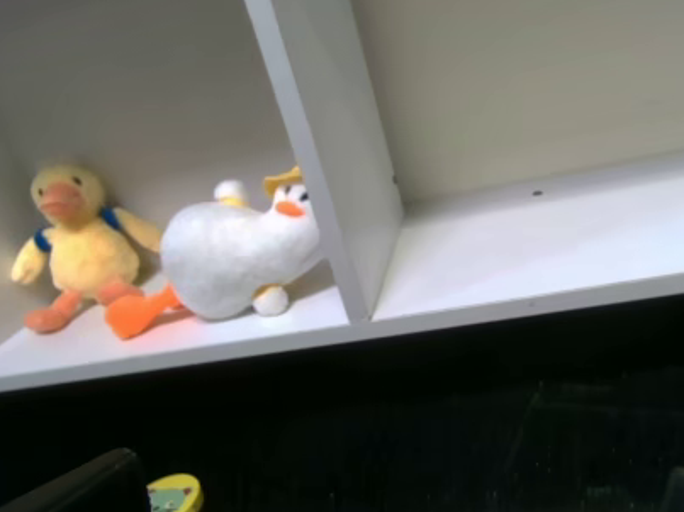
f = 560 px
1. If the image were mirrored left-to-right, which side would the yellow duck plush at (84, 248) be on relative to the white goose plush at (238, 250), right or left?
right
2. From the camera's view, which side of the white goose plush at (238, 250) should you push, left or right, to slide it away from the yellow duck plush at (84, 248)?
left
